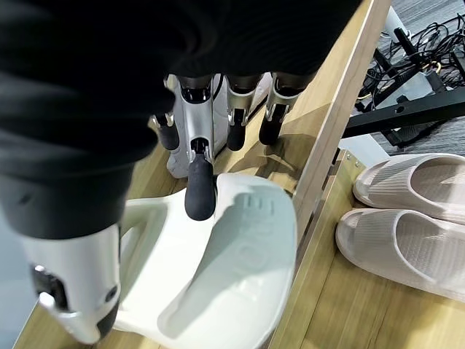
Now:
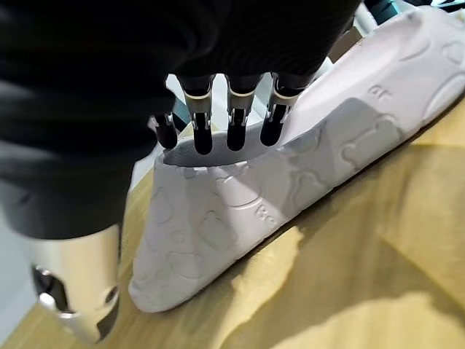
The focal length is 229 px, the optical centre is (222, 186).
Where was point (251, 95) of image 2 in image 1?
on the gripper
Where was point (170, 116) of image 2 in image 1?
on the gripper
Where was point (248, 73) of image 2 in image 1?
on the gripper
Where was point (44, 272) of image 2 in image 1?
on the gripper
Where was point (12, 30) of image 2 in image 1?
on the gripper
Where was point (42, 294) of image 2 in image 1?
on the gripper
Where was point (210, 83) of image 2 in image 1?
on the gripper
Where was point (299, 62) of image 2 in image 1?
on the gripper
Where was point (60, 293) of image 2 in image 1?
on the gripper
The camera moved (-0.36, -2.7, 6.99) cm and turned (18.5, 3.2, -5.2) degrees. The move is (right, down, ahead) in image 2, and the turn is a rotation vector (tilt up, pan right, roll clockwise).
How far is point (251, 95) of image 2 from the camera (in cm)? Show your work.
In image 1: it moves with the camera, so can't triangulate
Depth by eye: about 11.7 cm
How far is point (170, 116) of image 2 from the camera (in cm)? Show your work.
In image 1: it moves with the camera, so can't triangulate
Depth by eye: about 13.5 cm
